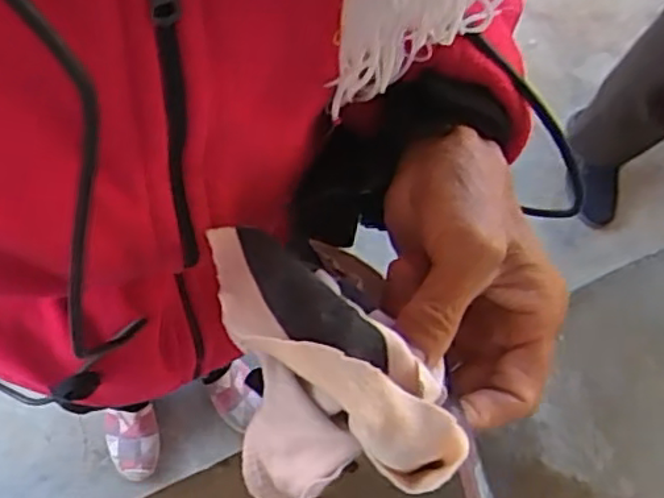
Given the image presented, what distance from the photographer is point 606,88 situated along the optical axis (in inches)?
46.87

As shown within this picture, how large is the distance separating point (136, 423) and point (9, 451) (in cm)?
23.4

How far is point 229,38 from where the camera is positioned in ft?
0.777

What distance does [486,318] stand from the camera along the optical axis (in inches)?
12.32

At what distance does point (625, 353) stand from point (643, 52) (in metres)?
0.810

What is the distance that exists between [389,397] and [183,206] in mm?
126

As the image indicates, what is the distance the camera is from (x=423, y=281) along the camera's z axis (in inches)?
11.39

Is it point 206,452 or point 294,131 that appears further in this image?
point 206,452

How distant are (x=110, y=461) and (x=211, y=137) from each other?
1.097 metres

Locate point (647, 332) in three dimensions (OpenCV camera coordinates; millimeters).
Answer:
(171, 47, 433)

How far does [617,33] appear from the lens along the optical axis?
143.8 centimetres

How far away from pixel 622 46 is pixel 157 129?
1.350 meters

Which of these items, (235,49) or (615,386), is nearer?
(235,49)

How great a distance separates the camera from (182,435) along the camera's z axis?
1272 millimetres

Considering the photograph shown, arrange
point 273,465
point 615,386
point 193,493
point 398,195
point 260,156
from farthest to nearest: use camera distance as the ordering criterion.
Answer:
point 615,386
point 193,493
point 398,195
point 260,156
point 273,465

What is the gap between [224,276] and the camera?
298mm

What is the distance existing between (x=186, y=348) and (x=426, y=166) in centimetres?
25.0

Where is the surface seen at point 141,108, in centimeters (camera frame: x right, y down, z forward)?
(-6.3, -4.6, 23.7)

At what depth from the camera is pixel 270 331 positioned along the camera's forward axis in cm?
25.5

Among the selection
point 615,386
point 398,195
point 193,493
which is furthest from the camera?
point 615,386

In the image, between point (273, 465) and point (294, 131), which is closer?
point (273, 465)

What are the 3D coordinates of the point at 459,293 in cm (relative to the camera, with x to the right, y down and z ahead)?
(4.6, 1.6, 28.0)

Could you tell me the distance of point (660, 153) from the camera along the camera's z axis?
58.28 inches
